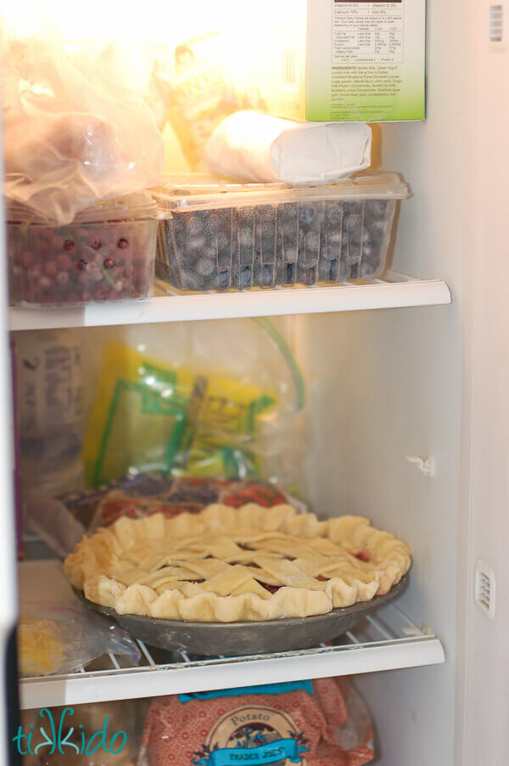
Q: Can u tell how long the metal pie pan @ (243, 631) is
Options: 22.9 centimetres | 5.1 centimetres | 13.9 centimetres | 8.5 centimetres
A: 22.9 centimetres
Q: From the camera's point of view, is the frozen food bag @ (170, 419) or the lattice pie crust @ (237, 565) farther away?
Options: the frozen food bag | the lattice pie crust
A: the frozen food bag
